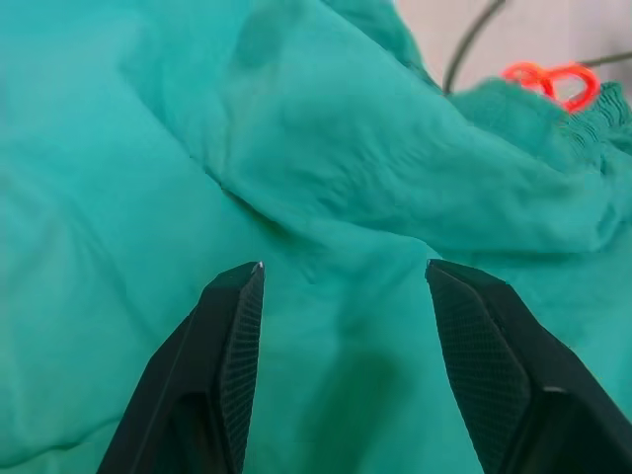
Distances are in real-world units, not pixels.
(1) Determine the distance from point [342, 262] to point [494, 178]. Write numbers in words.
Solution: Two inches.
(2) So how far away from us is point [361, 191] in this picture? Write numbers in words.
Solution: Five inches.
(3) Any idea how far point [361, 191] is from point [230, 155]? Write numbers in words.
Solution: Two inches.
